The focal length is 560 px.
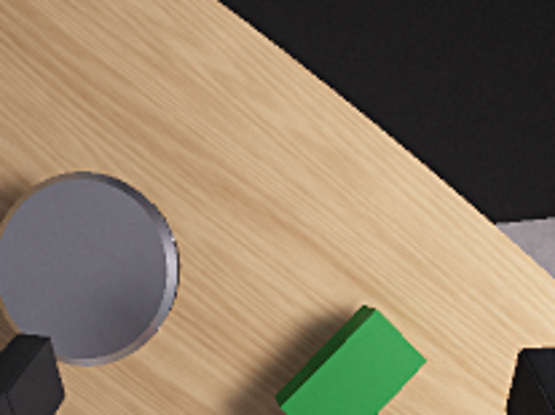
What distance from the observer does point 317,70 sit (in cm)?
112.9

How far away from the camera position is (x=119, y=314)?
22.7 cm

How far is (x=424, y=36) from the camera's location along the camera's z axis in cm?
75.9

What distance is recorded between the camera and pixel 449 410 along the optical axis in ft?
0.910

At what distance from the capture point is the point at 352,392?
0.249 m
